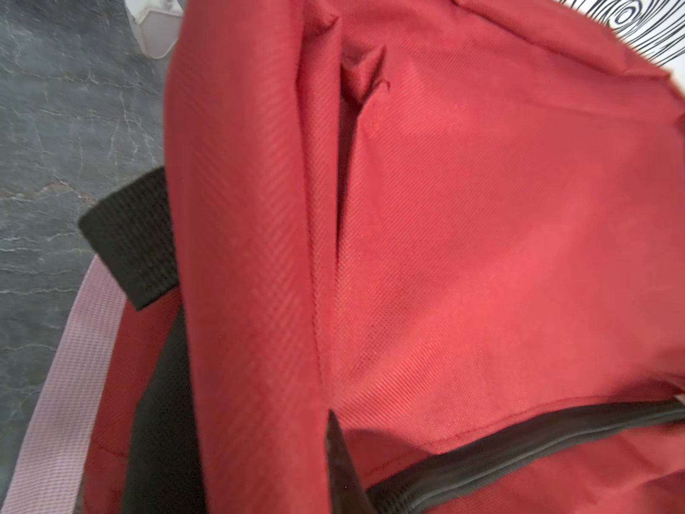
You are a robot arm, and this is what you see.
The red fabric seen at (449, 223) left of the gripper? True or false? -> false
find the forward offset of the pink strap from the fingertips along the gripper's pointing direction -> 0.2 in
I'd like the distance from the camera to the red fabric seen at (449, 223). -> 4.1 in
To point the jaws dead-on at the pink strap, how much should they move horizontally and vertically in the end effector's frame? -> 4.5 in left, 1.9 in down
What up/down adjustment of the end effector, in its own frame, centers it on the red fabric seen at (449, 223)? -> 2.0 in up
